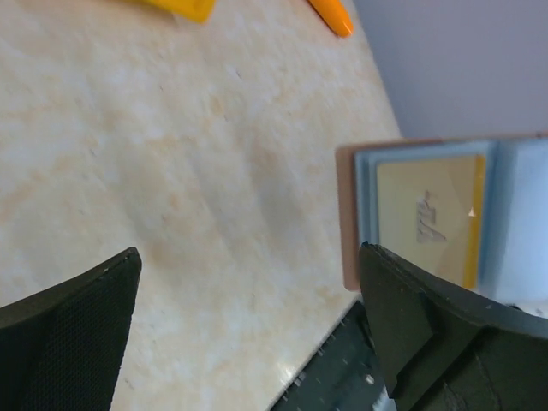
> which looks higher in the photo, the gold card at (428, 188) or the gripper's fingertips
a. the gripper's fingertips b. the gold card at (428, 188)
b
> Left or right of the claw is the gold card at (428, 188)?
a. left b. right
b
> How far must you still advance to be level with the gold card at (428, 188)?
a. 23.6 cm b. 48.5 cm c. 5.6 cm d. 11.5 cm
c
